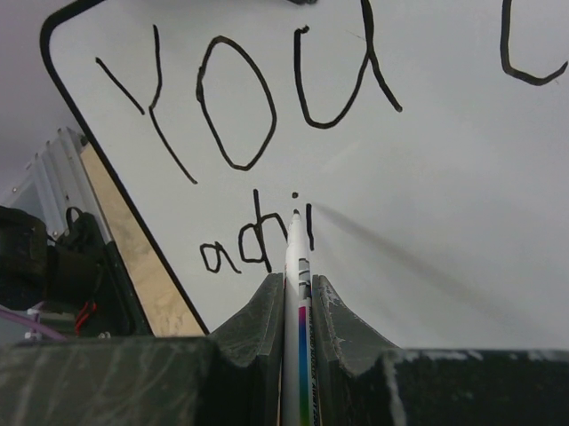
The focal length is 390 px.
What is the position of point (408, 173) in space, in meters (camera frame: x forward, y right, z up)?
(0.184, 0.060, 0.019)

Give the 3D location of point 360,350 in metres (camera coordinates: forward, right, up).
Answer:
(0.076, 0.015, -0.027)

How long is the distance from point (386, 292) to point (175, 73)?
0.17 meters

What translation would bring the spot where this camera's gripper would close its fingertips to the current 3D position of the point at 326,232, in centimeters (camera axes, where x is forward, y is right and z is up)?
(7.0, 1.8, 1.7)

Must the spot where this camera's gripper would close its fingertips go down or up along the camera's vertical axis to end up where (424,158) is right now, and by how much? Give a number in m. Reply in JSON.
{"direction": "up", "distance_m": 0.054}

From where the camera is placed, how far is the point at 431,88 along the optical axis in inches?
6.36

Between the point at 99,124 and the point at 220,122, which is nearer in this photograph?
the point at 220,122

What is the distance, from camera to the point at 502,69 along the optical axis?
149mm

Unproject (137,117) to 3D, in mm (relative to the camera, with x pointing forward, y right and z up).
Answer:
(219, -82, 53)

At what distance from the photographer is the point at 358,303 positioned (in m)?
0.24

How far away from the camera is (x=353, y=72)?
170 millimetres

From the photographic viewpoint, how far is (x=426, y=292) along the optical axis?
0.21m

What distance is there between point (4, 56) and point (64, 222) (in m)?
0.23

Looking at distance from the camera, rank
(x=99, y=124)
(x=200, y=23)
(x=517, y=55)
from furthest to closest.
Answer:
(x=99, y=124) > (x=200, y=23) > (x=517, y=55)

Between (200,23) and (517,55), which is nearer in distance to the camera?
(517,55)

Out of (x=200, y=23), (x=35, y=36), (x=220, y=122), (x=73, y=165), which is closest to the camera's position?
(x=200, y=23)

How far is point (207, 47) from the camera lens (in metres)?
0.18

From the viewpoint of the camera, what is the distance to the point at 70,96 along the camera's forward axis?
0.742 ft

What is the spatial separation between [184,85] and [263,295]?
131 millimetres

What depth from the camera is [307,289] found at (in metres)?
0.13

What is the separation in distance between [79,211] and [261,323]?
510 millimetres

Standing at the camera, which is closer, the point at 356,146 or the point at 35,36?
the point at 356,146

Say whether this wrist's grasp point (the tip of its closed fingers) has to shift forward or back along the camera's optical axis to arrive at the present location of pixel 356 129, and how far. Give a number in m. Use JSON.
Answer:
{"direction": "forward", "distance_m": 0.034}

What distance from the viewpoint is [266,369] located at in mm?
67

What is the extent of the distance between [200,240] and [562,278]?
0.682 ft

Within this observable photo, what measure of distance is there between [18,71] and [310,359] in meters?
0.64

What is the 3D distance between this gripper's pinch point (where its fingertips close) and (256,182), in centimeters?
8.6
